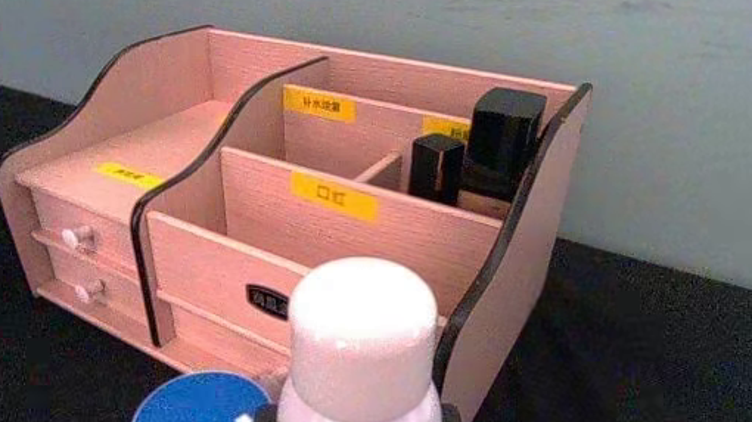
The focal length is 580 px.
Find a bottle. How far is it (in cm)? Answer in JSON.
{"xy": [357, 406], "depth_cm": 12.5}
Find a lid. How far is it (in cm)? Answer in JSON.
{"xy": [364, 316], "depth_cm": 12.0}
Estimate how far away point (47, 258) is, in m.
0.37
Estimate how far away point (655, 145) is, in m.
0.39
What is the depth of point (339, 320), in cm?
12.0
